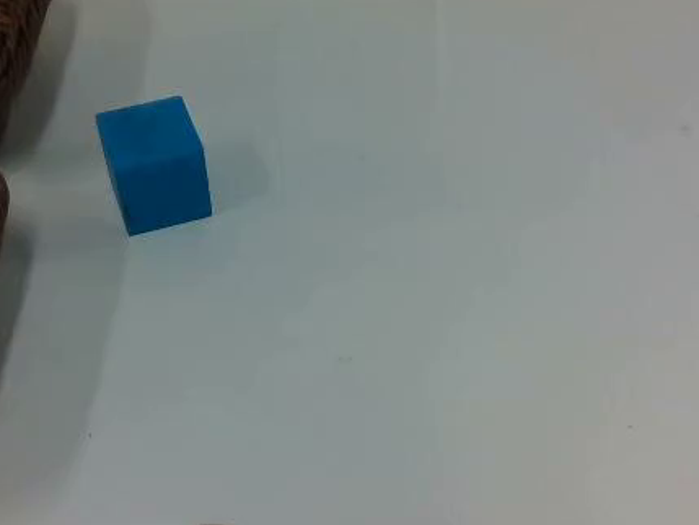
> Checking: how far is the surface at (321, 480) from my camera right now (centimetres)? Number only.
43.8
> How far away does the surface at (665, 232) sit from the point where this was shot (centimetres)? Number only.
54.9
> Is the surface at (481, 494) more in the foreground than the surface at (535, 227)? Yes or no?
Yes.
> What distance separates the blue cube at (153, 163) from the surface at (359, 108) (centimetres)? Number only.
15.8
> From this vantage point, how far off is the blue cube at (153, 163) (centimetres)? Number only.
51.4
> What's the camera depth reading for the surface at (82, 328) (centimetres)? Number only.
49.8
> Checking: how far is the surface at (359, 108) from my camera right now (centimetres)? Number only.
62.2
> Find out if the surface at (183, 452) is farther than 96 cm from the camera
Yes or no?
No.
